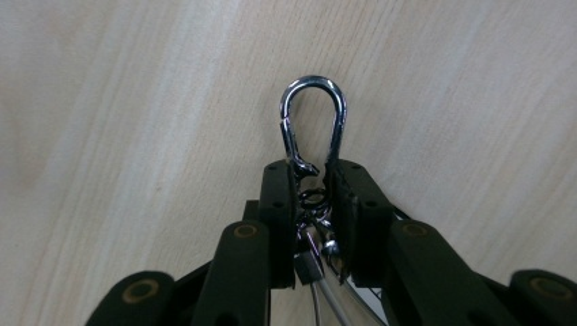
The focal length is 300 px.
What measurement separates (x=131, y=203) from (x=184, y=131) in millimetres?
37

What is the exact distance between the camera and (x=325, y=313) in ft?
0.393

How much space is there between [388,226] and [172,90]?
8.8cm

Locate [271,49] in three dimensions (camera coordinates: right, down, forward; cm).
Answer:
(-0.6, -4.1, 10.6)

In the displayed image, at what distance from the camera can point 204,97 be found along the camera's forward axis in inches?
4.28

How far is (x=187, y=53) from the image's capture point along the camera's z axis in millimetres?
106

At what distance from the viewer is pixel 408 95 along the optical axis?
111 millimetres

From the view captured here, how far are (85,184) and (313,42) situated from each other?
0.337ft

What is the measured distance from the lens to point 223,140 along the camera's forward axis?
112 millimetres

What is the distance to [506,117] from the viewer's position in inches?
4.46

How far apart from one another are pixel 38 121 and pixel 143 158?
40 millimetres

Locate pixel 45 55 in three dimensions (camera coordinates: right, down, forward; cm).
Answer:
(-8.7, -3.9, 10.4)

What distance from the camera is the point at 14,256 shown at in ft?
0.393

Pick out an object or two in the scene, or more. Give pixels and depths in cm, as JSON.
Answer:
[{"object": "chrome clip", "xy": [313, 122], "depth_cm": 11.2}]

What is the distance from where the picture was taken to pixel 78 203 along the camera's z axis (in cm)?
11.6
